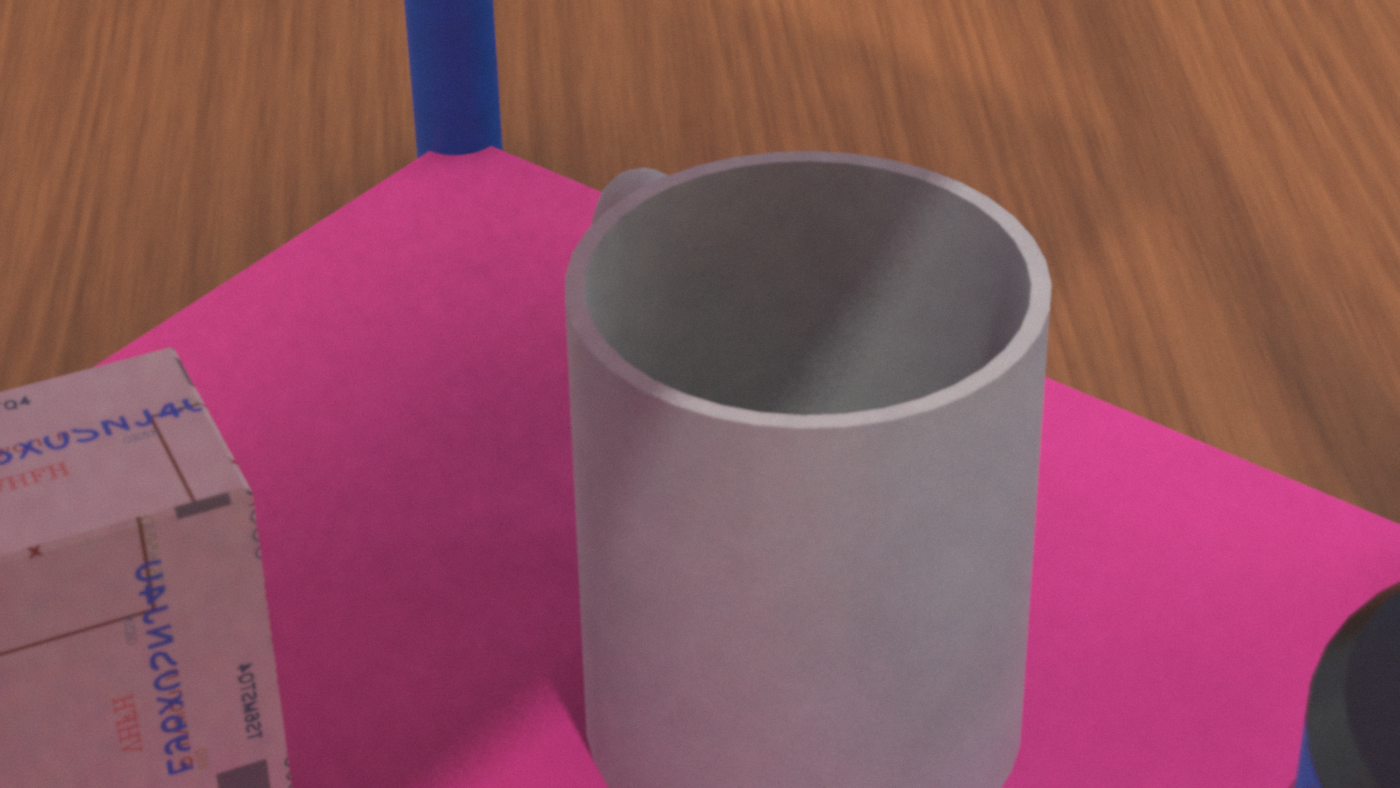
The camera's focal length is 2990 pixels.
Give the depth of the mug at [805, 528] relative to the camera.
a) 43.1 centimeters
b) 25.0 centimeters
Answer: a)
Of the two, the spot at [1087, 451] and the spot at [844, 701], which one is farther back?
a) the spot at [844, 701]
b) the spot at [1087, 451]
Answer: b)
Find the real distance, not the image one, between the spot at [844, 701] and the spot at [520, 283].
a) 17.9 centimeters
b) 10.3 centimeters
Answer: a)
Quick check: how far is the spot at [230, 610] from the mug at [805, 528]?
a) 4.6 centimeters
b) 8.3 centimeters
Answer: b)
